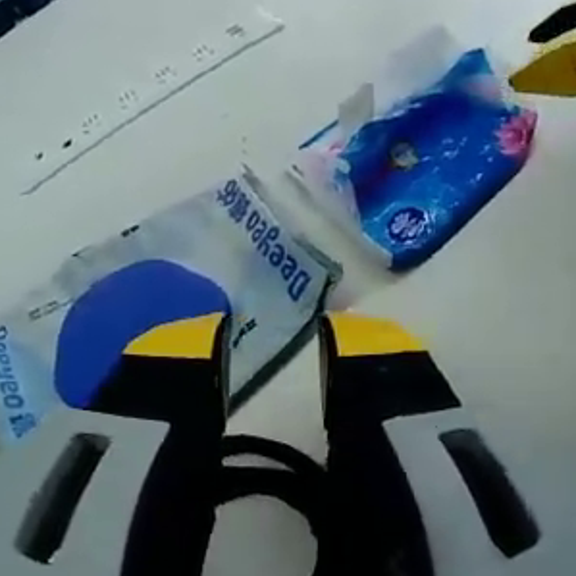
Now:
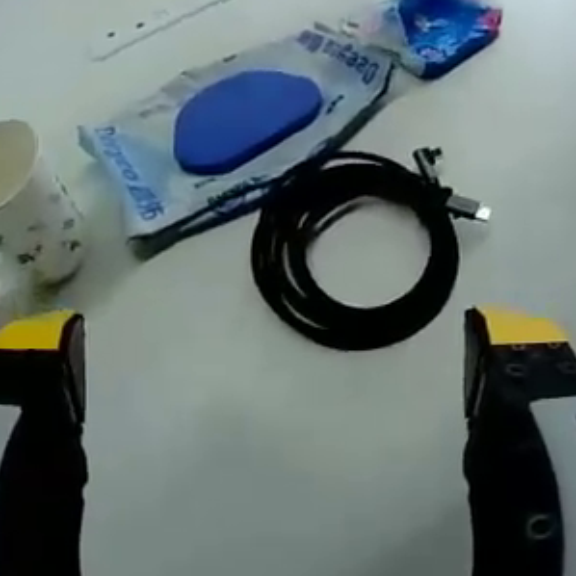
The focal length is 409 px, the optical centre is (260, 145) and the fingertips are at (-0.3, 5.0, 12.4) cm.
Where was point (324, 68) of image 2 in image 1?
[244, 260]
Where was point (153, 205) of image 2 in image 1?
[34, 441]
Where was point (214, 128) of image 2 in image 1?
[96, 353]
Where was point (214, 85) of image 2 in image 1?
[106, 280]
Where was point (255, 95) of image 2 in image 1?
[148, 304]
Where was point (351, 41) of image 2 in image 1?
[284, 214]
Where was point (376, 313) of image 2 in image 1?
out of view
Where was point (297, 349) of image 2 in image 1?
out of view
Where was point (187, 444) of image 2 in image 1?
out of view
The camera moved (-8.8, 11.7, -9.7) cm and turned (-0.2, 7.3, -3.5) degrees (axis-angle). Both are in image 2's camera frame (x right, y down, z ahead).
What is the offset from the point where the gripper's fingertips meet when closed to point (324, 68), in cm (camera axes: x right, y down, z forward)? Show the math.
Same point in image 1: (244, 260)
Lens distortion: small
Corrected for the turn = (244, 260) rotated by (0.2, -7.3, 3.5) degrees = (184, 257)
Disparity in y = 257 - 68 = 189 px
Pixels from centre = 257 - 145 = 112 px
Depth = (focal length * move down - pixels from centre * move ahead) / disparity = (409 * 11.7 - 112 * (-9.7)) / 189 = (4785.3 - (-1086.4)) / 189 = 5871.7 / 189 = 31.1 cm
Right of the camera = (x - centre x) * depth / focal length = (324 - 260) * 31.1 / 409 = 4.9 cm
Down from the camera = (y - centre y) * depth / focal length = (68 - 145) * 31.1 / 409 = -5.9 cm
From the fingertips = (right, down, depth) - fingertips = (4.9, -5.9, 31.1) - (-0.3, 5.0, 12.4) = (5.2, -10.9, 18.7) cm
Between the fingers? no
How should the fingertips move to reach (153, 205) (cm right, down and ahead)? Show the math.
Same point in image 1: (34, 441)
Lens distortion: too large to triangulate
Depth by eye ≈ 23.2 cm
Right of the camera ≈ -6.3 cm
Down from the camera ≈ 3.5 cm
From the fingertips = (right, down, depth) - fingertips = (-6.3, 3.5, 23.2) - (-0.3, 5.0, 12.4) = (-6.0, -1.5, 10.8) cm
Between the fingers? no
